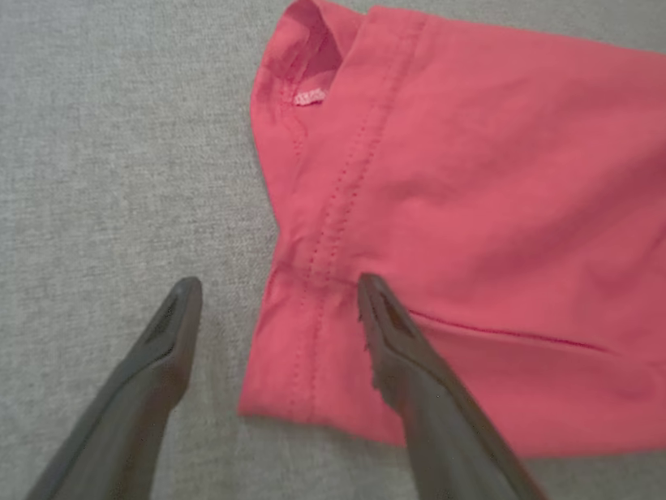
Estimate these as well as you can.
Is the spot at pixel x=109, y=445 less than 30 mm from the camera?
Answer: No.
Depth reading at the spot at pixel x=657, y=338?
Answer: It's about 119 mm away.
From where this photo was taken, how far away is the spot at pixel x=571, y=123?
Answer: Estimated at 127 mm.
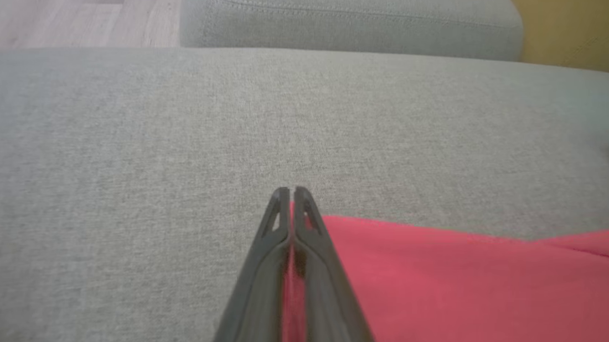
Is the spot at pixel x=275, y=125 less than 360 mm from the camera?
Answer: Yes.
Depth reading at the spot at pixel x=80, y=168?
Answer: It's about 135 mm away.
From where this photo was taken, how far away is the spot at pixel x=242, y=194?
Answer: Estimated at 140 mm.
